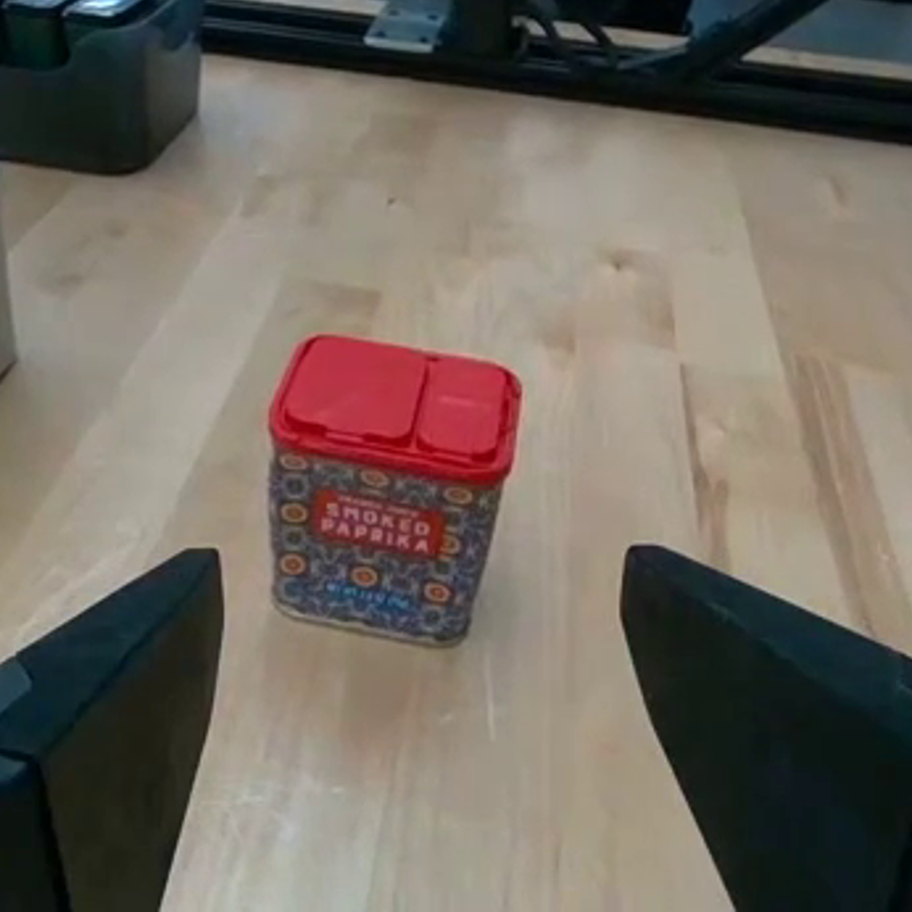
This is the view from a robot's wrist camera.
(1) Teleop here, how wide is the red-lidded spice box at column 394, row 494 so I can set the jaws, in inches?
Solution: The estimated width of the red-lidded spice box at column 394, row 494 is 2.4 in.
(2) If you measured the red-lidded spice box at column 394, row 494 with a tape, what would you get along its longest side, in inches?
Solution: The real-world length of the red-lidded spice box at column 394, row 494 comes to approximately 3.6 in.
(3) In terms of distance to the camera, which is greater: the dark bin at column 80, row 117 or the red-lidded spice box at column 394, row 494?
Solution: Between the red-lidded spice box at column 394, row 494 and the dark bin at column 80, row 117, the one that lies farther from the camera is the dark bin.
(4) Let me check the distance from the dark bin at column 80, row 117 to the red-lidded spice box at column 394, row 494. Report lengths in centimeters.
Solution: The 3D distance between the dark bin at column 80, row 117 and the red-lidded spice box at column 394, row 494 comes to 34.5 cm.
